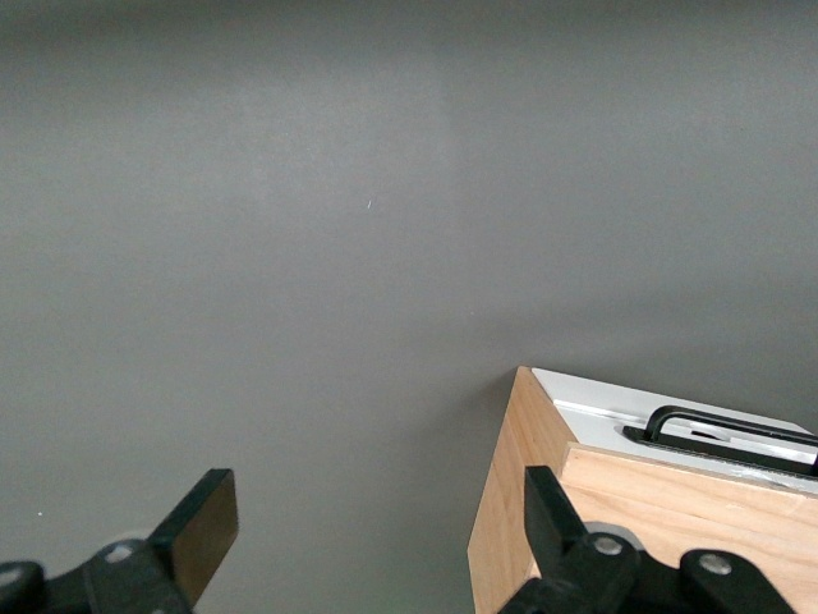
| range to the handle at (726, 421) | 17in |
| the handle at (726, 421) lateral offset from jaws | 11in to the right |
